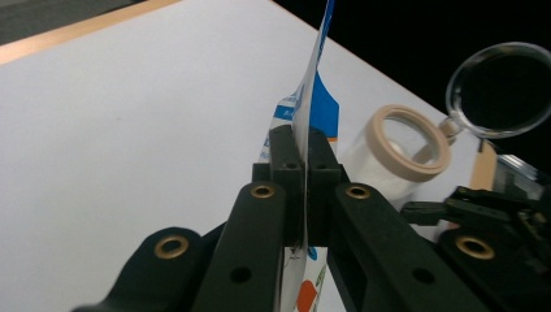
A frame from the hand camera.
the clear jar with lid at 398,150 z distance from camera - 27.6 cm
